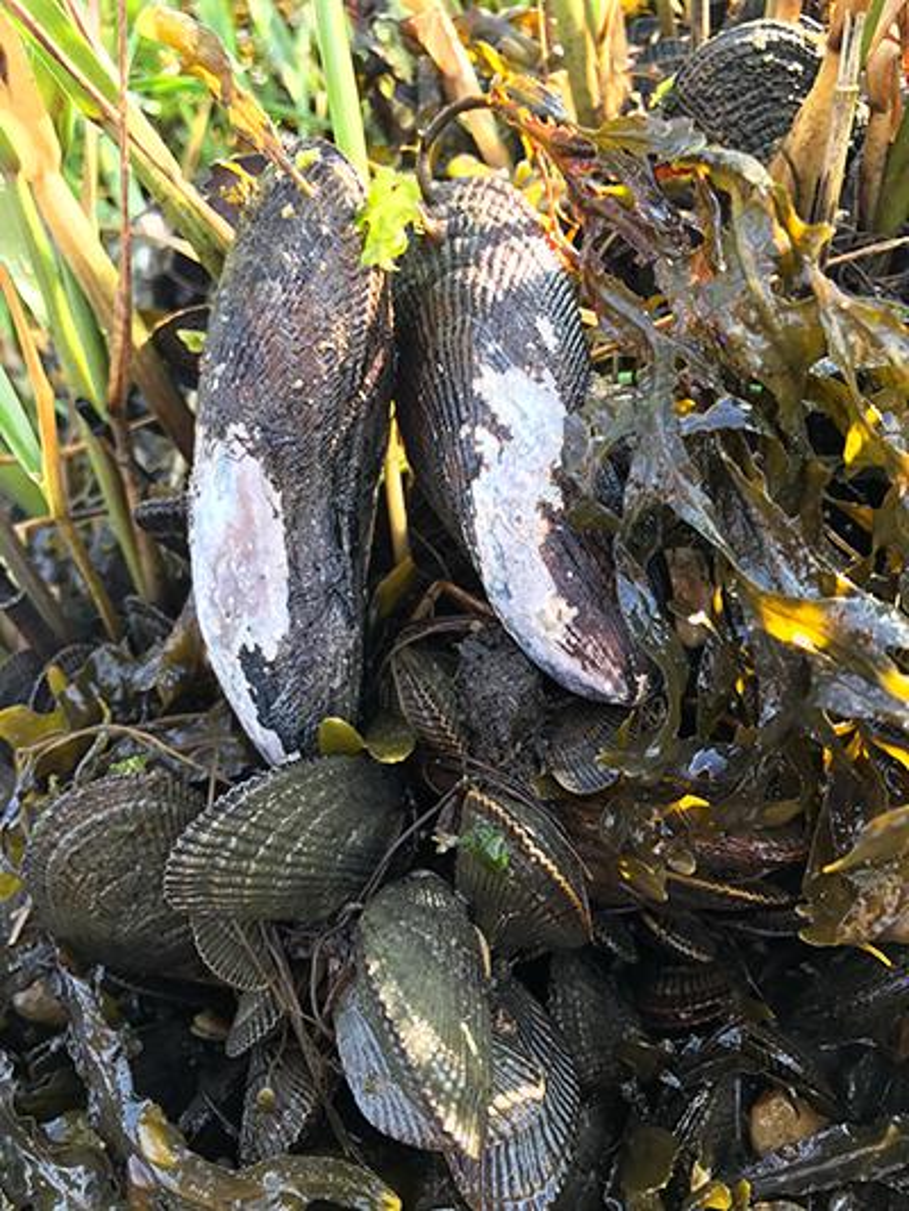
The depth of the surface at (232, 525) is 33.3 cm.
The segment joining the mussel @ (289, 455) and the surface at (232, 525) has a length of 1.5 cm.
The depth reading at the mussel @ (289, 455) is 33.1 cm.
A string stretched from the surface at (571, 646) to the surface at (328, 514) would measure 4.6 cm.
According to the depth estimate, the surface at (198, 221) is 35.6 cm from the camera.
